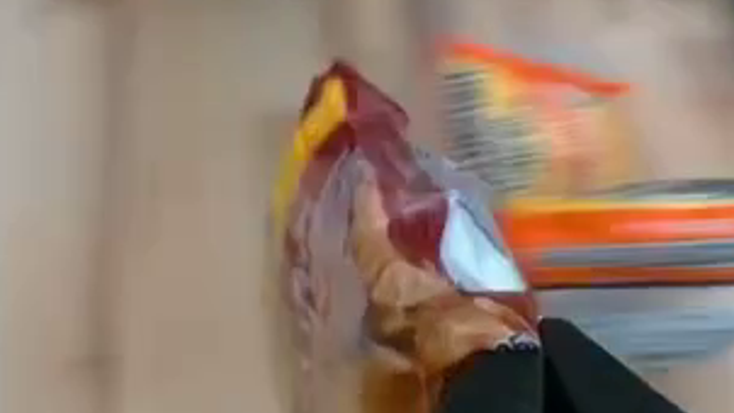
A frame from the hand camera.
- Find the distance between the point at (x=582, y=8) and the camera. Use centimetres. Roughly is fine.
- ~49 centimetres
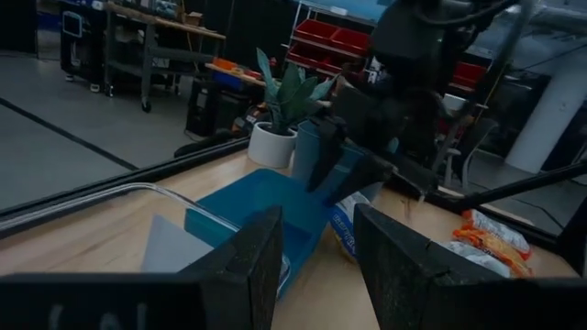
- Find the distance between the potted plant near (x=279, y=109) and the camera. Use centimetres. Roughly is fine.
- ~62 centimetres
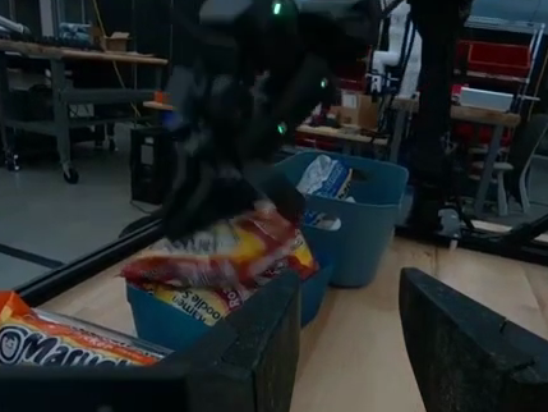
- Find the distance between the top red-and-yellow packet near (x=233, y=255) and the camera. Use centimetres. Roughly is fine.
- ~35 centimetres
